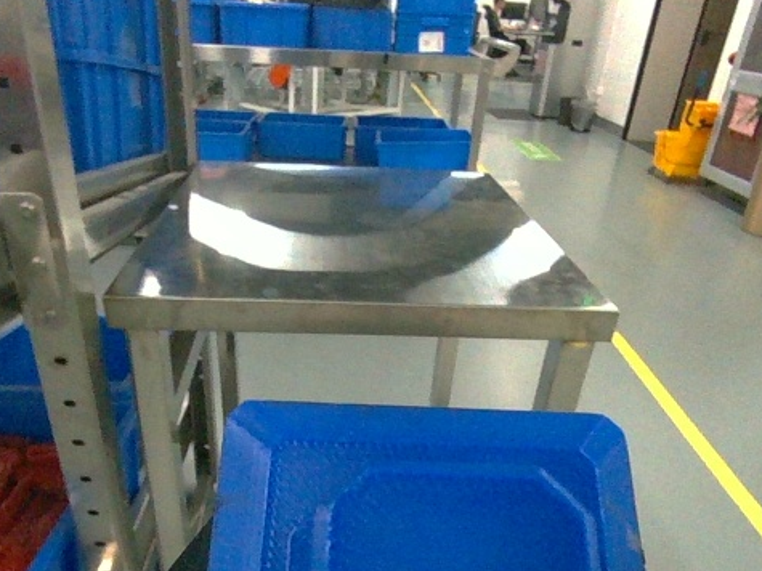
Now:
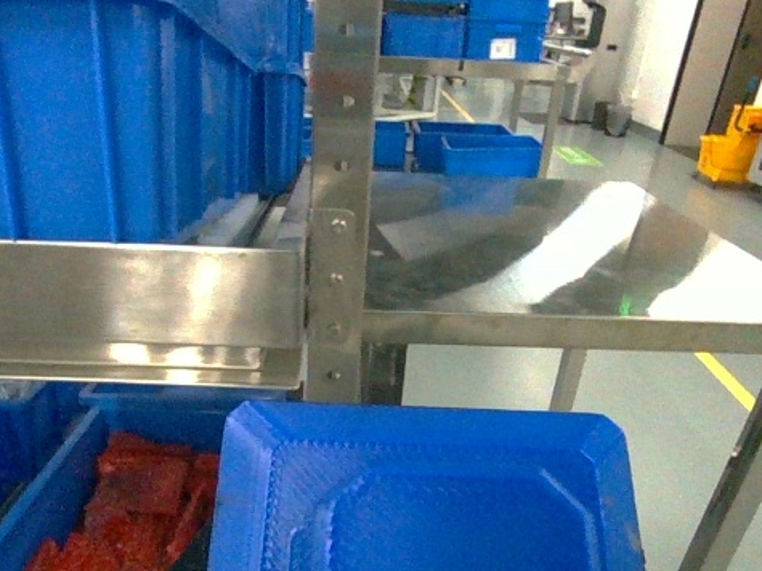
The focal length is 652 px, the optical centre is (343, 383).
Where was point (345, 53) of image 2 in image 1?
out of view
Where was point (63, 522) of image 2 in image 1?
out of view
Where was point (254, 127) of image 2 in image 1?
hidden
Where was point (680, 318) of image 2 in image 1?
[436, 303]
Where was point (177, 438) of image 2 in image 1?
[18, 429]
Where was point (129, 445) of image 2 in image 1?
out of view
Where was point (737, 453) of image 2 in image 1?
hidden
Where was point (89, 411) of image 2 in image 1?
out of view
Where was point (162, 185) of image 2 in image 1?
out of view
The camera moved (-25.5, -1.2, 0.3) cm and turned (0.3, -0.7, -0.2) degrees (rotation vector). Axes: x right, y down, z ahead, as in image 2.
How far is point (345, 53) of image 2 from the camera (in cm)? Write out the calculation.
Match in image 1: out of view, so can't triangulate
Depth ≈ 48.6 cm
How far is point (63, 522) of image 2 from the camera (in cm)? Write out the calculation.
Match in image 1: out of view, so can't triangulate
Depth ≈ 91.9 cm
